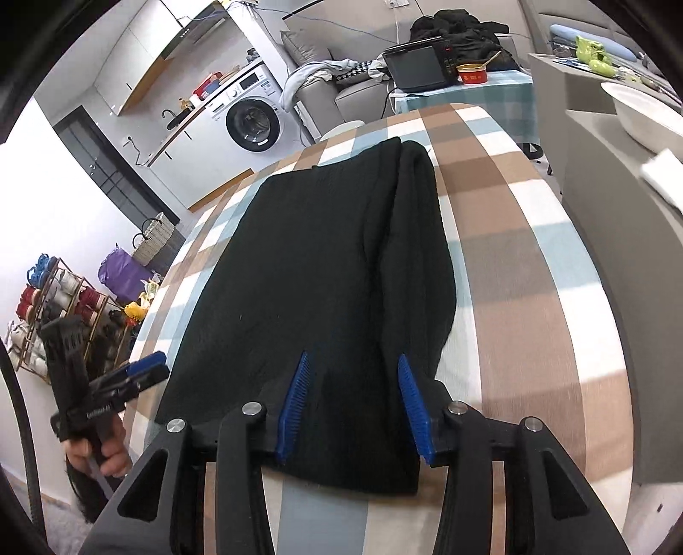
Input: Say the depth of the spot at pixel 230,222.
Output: 43.6 cm.
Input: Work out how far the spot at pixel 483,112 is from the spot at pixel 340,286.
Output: 40.3 cm.
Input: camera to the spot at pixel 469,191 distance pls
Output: 22.5 cm.
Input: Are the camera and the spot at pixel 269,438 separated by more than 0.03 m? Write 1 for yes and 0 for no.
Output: 1
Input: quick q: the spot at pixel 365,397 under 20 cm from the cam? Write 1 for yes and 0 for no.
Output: 1
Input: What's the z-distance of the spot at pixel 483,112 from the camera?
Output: 32.0 cm.
